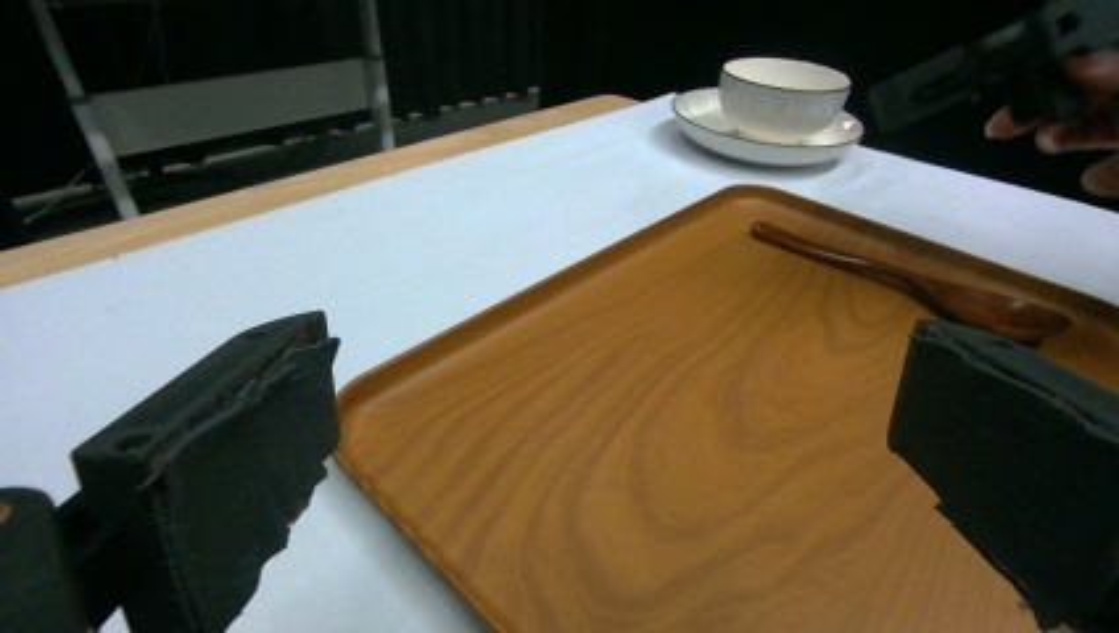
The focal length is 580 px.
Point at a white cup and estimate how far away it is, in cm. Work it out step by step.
Location: (782, 96)
Edges: (721, 100), (843, 100)
Size in pixels = 843 − 721 = 122 px
Actual size ≈ 10.4 cm
Depth = focal length × actual size / size in pixels = 580 × 10.4 / 122 = 49.4 cm
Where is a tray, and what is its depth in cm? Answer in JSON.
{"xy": [616, 449], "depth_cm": 24.1}
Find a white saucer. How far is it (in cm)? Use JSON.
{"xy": [708, 130], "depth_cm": 50.9}
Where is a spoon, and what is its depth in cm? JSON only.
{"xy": [1022, 323], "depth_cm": 31.7}
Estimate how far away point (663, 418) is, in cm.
25.7
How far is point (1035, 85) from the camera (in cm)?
28.5
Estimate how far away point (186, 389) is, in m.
0.067
